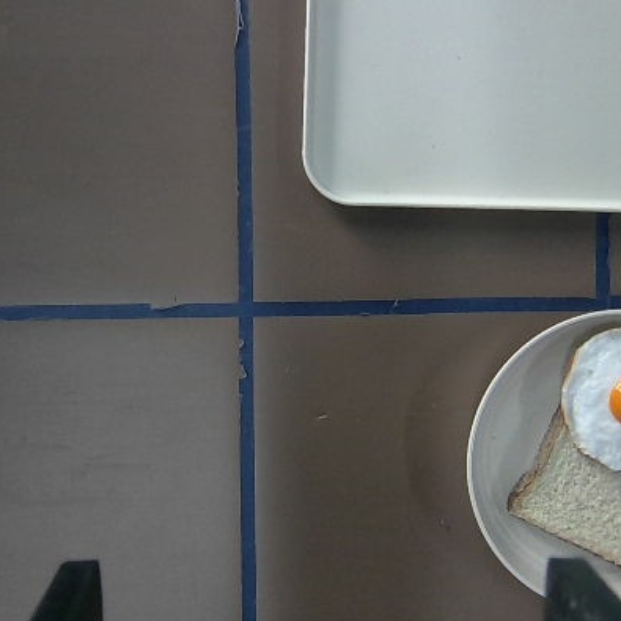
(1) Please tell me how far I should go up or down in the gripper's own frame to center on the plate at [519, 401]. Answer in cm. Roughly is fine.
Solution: 3 centimetres down
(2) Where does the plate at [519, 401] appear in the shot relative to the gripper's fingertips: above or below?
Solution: Above
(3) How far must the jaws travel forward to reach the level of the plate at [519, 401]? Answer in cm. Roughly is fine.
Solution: 33 centimetres
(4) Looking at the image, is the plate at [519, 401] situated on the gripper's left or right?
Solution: Right
